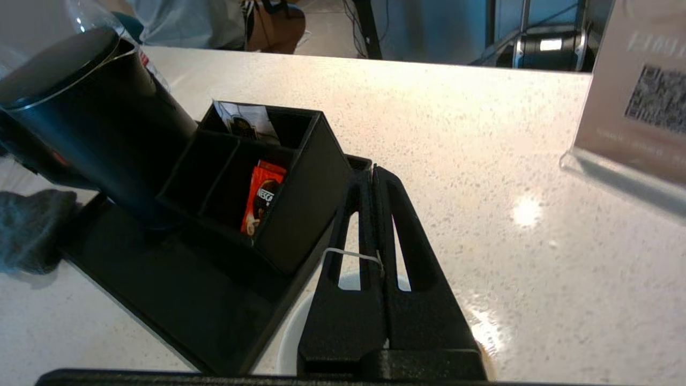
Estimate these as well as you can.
**Nearer to camera: point (244,312), or point (449,83)?**
point (244,312)

**Nearer to camera: point (215,71), or point (141,269)?**
point (141,269)

**Nearer to camera: point (223,23), or point (235,281)?**
point (235,281)

**Find the distance between point (215,71) and point (157,242). Give it in inches. Roughly is fine. Write numbers in words.**
fifteen inches

**I'd like the distance from the camera to point (157,242). Give it in inches. Roughly is fine. Write numbers in words.**
sixteen inches

